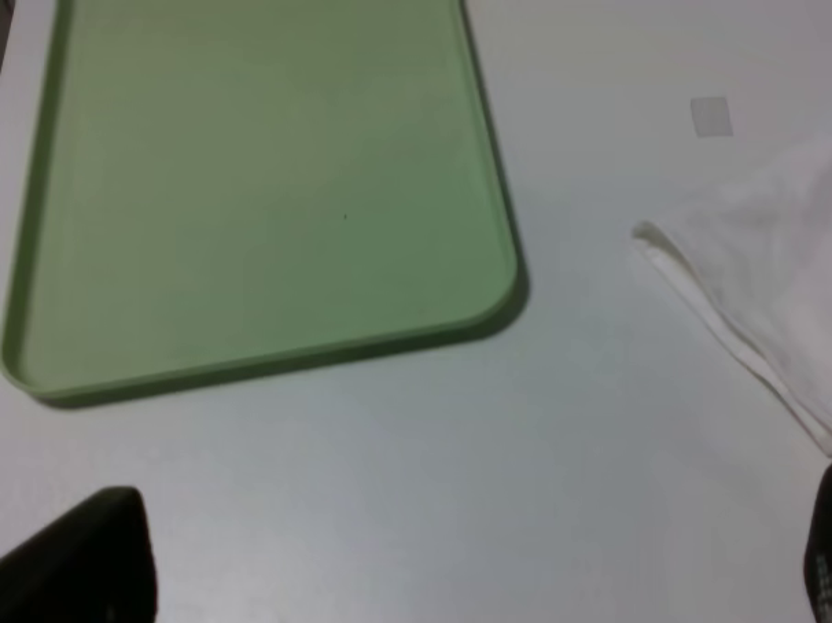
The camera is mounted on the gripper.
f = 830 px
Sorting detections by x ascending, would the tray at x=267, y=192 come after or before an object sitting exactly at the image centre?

Before

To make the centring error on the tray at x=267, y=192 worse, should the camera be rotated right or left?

Right

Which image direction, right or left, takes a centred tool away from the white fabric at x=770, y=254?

Left

